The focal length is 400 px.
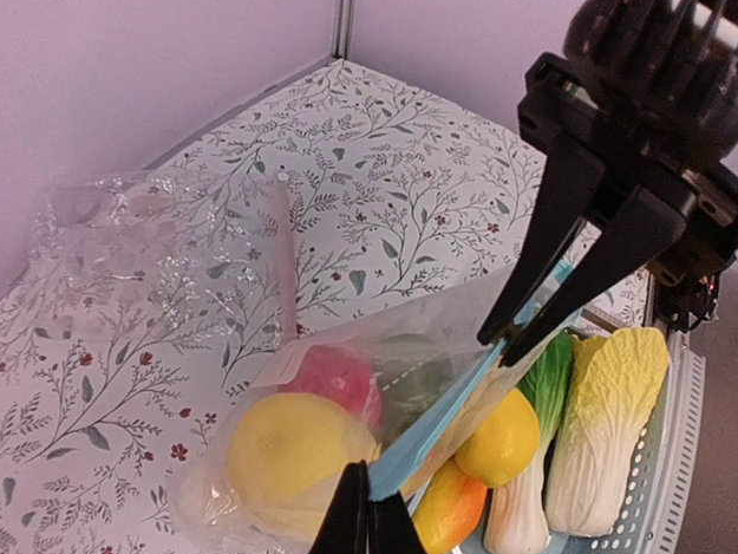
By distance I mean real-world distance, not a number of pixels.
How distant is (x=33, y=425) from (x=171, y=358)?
0.18m

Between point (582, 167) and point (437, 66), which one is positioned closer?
point (582, 167)

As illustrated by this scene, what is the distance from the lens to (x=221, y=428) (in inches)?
13.42

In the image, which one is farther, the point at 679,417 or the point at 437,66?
the point at 437,66

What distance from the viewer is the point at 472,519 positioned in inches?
10.87

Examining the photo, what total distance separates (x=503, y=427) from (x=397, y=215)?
320 millimetres

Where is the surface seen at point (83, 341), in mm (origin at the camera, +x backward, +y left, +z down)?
(-363, 314, 72)

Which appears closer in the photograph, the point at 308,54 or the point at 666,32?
the point at 666,32

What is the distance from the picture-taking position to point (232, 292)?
425mm

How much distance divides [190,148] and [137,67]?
0.15 m

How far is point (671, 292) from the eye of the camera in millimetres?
498

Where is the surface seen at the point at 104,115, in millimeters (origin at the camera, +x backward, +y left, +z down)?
(-423, 348, -213)

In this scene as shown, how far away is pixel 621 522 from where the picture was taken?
0.893 feet

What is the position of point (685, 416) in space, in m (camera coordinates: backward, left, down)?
(-0.392, -0.413, 0.182)

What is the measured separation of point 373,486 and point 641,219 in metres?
0.11

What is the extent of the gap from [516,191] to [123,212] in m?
0.57

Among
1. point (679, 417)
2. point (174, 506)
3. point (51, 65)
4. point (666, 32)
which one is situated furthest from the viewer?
point (679, 417)

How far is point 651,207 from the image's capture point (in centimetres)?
10.5

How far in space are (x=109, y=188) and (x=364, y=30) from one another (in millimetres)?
619

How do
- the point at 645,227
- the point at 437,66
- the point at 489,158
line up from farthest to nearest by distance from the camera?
the point at 437,66 → the point at 489,158 → the point at 645,227

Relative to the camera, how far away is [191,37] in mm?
476

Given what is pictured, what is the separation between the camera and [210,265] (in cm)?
44.1

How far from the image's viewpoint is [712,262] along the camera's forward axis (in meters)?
0.12
